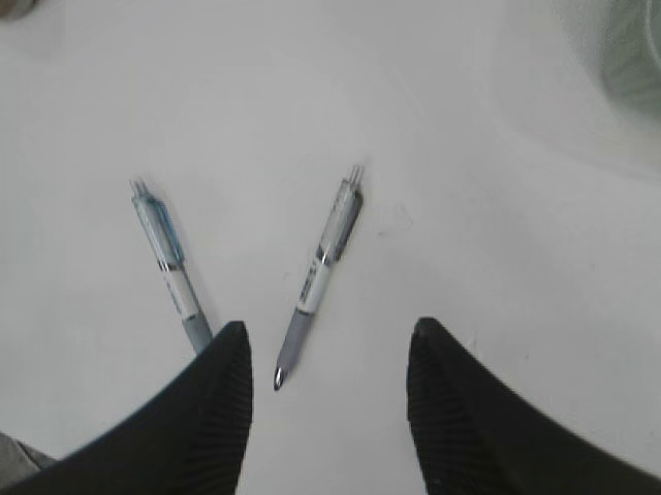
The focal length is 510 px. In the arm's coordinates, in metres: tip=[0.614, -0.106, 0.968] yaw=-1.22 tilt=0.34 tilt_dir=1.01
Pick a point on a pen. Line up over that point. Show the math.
Pen: at (347, 203)
Where the gripper would land: (387, 224)
Error right in the picture ~ -0.022 m
Error up in the picture ~ 0.012 m
Picture right, in the arm's axes = (cos(yaw), sin(yaw)) = (cos(-1.22), sin(-1.22)) = (0.344, -0.939)
Picture up, in the arm's axes = (-sin(yaw), cos(yaw)) = (0.939, 0.344)
Move = error right * picture right + error up * picture up = -0.022 * (0.344, -0.939) + 0.012 * (0.939, 0.344) = (0.004, 0.025) m
New position = tip + move = (0.614, -0.106) + (0.004, 0.025) = (0.618, -0.081) m
Length of the move = sqrt(0.004**2 + 0.025**2) = 0.025 m
Lined up before the move (within 0.02 m)? 0.025 >= 0.02, so no
